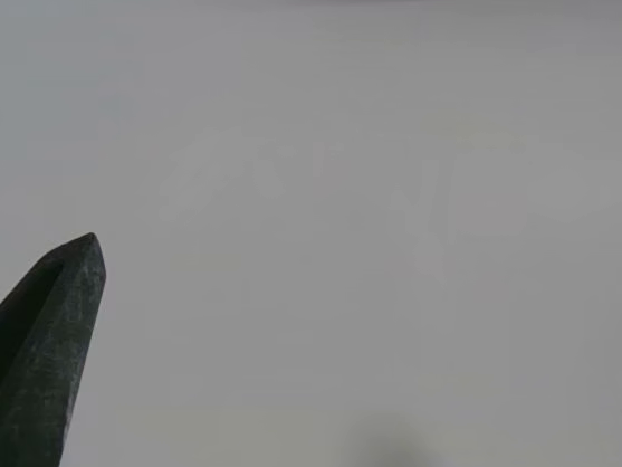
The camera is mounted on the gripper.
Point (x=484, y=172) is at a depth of 11.3 in.
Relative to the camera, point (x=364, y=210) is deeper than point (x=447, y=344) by 2.1 in.
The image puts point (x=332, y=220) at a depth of 10.8 in.
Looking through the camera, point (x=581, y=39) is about 14.2 in away.
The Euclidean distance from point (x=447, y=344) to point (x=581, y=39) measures 8.3 in.
